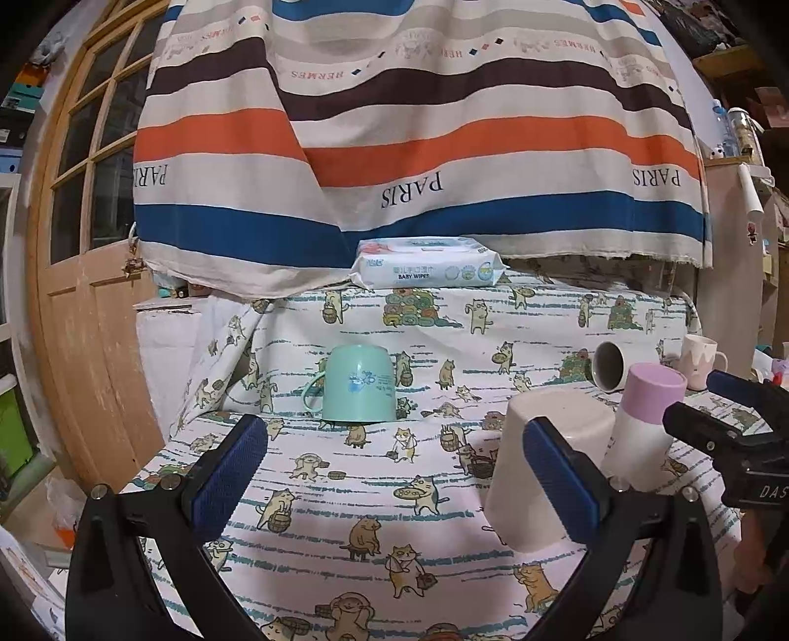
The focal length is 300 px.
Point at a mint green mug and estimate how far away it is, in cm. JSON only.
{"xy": [360, 373], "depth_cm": 33.6}
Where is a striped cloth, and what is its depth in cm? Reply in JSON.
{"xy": [302, 176], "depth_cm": 34.3}
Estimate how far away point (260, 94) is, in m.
0.28
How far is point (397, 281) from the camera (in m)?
0.39
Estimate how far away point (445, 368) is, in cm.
43.1
